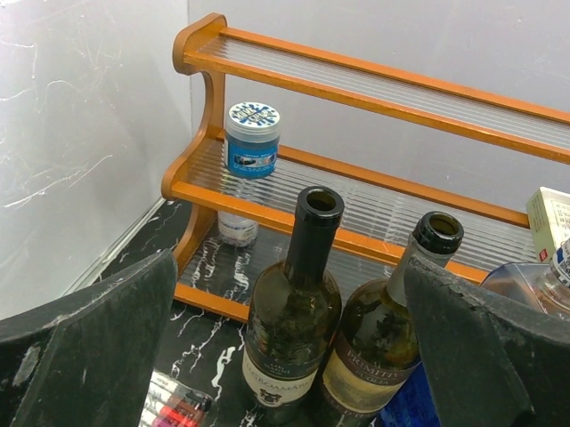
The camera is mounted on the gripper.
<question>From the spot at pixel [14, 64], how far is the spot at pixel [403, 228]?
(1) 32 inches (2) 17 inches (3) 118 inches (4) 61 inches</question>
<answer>(2) 17 inches</answer>
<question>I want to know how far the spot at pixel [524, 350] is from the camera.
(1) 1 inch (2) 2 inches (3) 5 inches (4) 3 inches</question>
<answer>(4) 3 inches</answer>
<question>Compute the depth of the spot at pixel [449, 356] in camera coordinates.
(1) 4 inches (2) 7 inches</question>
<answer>(1) 4 inches</answer>
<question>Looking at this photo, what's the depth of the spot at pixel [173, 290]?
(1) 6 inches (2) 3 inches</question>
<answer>(1) 6 inches</answer>
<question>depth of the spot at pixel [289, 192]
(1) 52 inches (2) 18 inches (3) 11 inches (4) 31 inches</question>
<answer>(2) 18 inches</answer>
